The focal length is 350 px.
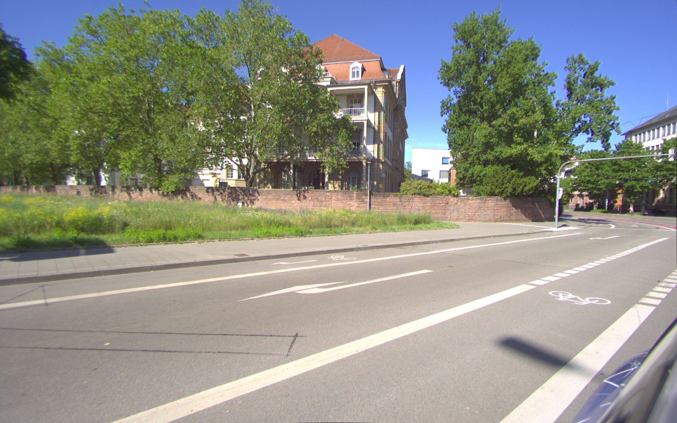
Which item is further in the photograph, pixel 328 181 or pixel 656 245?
pixel 328 181

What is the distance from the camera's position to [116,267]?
7.59 meters

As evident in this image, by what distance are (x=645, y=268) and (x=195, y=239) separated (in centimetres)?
1291

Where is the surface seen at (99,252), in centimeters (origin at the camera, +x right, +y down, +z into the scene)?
(-609, 113, 910)

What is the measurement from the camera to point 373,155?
4245 centimetres

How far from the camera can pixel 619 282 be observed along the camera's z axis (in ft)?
23.7

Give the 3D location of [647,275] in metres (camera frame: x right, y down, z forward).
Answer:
(7.16, 1.50, 8.00)

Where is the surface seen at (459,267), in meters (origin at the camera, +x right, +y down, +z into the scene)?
(3.12, 1.45, 8.72)

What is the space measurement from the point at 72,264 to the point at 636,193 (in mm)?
94873

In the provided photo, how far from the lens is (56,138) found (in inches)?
1309

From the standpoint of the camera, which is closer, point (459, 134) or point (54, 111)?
point (54, 111)

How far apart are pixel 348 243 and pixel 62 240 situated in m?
8.60

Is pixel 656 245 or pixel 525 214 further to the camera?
pixel 525 214

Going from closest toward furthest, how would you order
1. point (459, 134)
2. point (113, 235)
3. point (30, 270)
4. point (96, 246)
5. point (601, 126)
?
point (30, 270), point (96, 246), point (113, 235), point (601, 126), point (459, 134)

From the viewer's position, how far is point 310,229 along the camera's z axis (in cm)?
1497

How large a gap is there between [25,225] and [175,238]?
13.3ft

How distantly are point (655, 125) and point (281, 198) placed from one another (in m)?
89.7

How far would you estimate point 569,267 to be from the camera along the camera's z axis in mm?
9162

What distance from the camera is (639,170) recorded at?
7027cm

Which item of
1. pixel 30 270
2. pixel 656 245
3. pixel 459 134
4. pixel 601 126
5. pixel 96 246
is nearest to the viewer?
pixel 30 270

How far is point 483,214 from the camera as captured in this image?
103ft

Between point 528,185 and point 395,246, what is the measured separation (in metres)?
23.7

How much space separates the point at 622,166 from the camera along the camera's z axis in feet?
239
